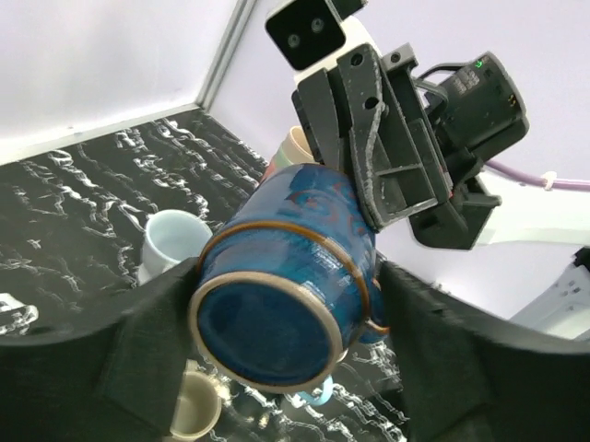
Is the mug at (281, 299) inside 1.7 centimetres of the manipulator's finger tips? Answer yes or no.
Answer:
No.
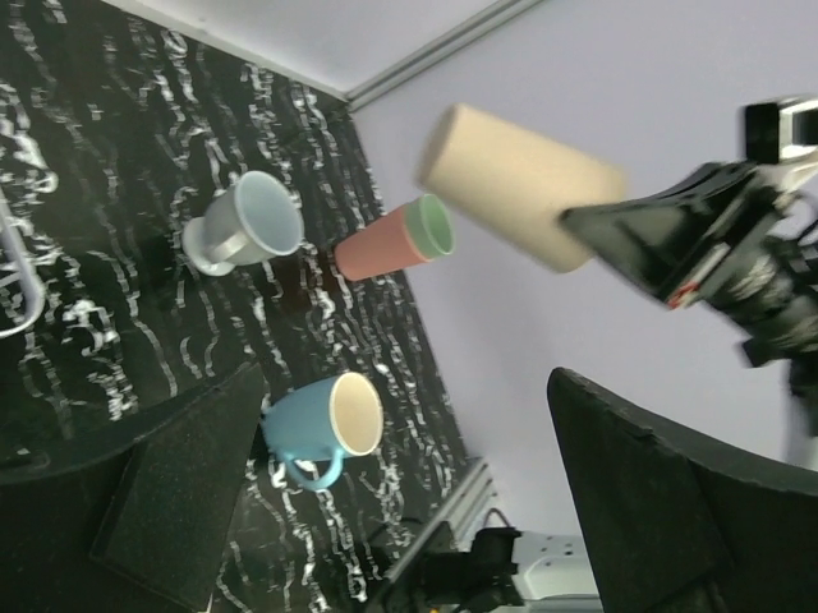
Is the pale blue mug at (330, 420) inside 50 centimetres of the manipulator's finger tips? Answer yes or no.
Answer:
Yes.
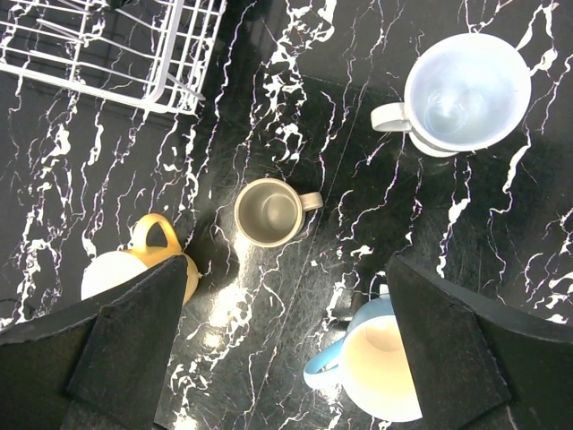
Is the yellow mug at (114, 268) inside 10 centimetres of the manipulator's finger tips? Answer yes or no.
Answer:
No.
